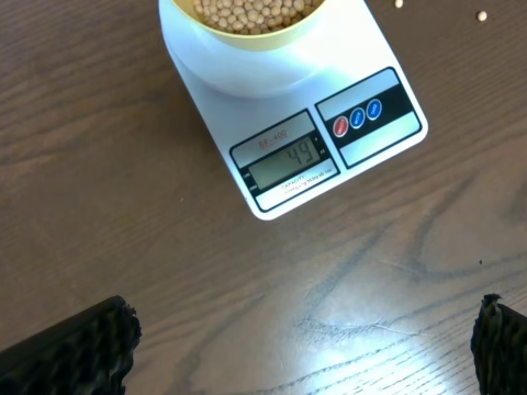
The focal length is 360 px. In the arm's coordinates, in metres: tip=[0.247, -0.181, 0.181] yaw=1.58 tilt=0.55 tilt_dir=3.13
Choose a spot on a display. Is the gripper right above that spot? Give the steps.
Display: pixel (298, 157)
Where the gripper would land: (304, 262)
Gap right in the image ~ -0.006 m
Gap up in the image ~ 0.080 m
Image right, in the arm's axes = (cos(yaw), sin(yaw)) = (cos(1.58), sin(1.58)) = (-0.009, 1.000)
Image up, in the arm's axes = (-sin(yaw), cos(yaw)) = (-1.000, -0.009)
Move = gap right * image right + gap up * image up = -0.006 * (-0.009, 1.000) + 0.080 * (-1.000, -0.009) = (-0.080, -0.007) m
Goal = tip + move = (0.247, -0.181) + (-0.080, -0.007) = (0.167, -0.188) m
Length of the move = sqrt((-0.080)**2 + (-0.007)**2) = 0.080 m
Lined up (within 0.02 m)? 0.080 >= 0.02, so no
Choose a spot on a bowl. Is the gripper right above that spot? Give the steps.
Bowl: pixel (268, 42)
Where the gripper would land: (304, 262)
Gap right in the image ~ -0.025 m
Gap up in the image ~ 0.144 m
Image right, in the arm's axes = (cos(yaw), sin(yaw)) = (cos(1.58), sin(1.58)) = (-0.009, 1.000)
Image up, in the arm's axes = (-sin(yaw), cos(yaw)) = (-1.000, -0.009)
Move = gap right * image right + gap up * image up = -0.025 * (-0.009, 1.000) + 0.144 * (-1.000, -0.009) = (-0.144, -0.026) m
Goal = tip + move = (0.247, -0.181) + (-0.144, -0.026) = (0.103, -0.207) m
Length of the move = sqrt((-0.144)**2 + (-0.026)**2) = 0.146 m
Lined up (within 0.02 m)? 0.146 >= 0.02, so no
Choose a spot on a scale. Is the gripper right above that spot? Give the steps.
Scale: pixel (334, 119)
Where the gripper would land: (304, 262)
Gap right in the image ~ 0.021 m
Gap up in the image ~ 0.110 m
Image right, in the arm's axes = (cos(yaw), sin(yaw)) = (cos(1.58), sin(1.58)) = (-0.009, 1.000)
Image up, in the arm's axes = (-sin(yaw), cos(yaw)) = (-1.000, -0.009)
Move = gap right * image right + gap up * image up = 0.021 * (-0.009, 1.000) + 0.110 * (-1.000, -0.009) = (-0.110, 0.020) m
Goal = tip + move = (0.247, -0.181) + (-0.110, 0.020) = (0.137, -0.161) m
Length of the move = sqrt((-0.110)**2 + 0.020**2) = 0.112 m
Lined up (within 0.02 m)? 0.112 >= 0.02, so no
